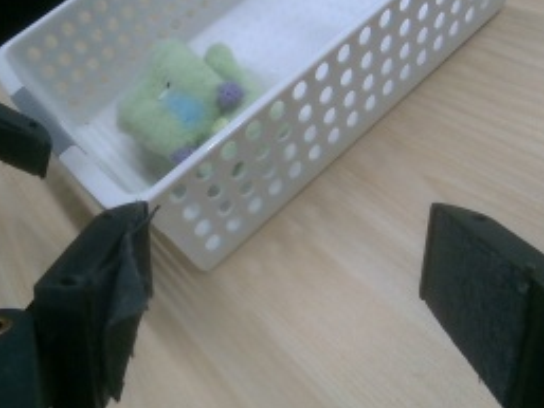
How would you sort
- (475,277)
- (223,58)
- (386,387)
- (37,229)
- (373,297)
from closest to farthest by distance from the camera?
(475,277)
(386,387)
(373,297)
(223,58)
(37,229)

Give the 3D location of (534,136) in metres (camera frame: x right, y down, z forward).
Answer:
(0.138, -0.036, 0.250)

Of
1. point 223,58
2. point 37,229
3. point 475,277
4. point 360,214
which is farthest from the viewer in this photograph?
point 37,229

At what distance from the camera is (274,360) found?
0.219 metres

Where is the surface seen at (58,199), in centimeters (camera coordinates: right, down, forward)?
(-15.4, -0.3, 32.3)

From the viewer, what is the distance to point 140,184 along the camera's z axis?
1.007 ft

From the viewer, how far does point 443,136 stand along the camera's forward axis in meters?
0.265

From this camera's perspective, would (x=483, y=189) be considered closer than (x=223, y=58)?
Yes

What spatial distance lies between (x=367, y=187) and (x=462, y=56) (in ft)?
0.371

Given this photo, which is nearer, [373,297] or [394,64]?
[373,297]

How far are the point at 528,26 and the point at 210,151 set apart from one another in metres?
0.229

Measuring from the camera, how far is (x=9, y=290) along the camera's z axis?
11.30 inches

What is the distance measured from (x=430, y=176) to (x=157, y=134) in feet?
0.514

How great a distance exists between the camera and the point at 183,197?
20.3 centimetres

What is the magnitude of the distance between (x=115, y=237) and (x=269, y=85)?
26.8 centimetres

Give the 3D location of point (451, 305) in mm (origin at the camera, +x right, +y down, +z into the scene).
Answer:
(36, 20, 94)

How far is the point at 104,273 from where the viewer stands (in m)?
0.070

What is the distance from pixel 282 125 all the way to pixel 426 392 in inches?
5.23

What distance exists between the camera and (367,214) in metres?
0.250

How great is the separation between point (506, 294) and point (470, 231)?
1.5cm

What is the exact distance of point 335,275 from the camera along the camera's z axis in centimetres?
23.5

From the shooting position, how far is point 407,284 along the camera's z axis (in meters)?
0.223

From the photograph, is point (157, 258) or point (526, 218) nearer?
point (526, 218)
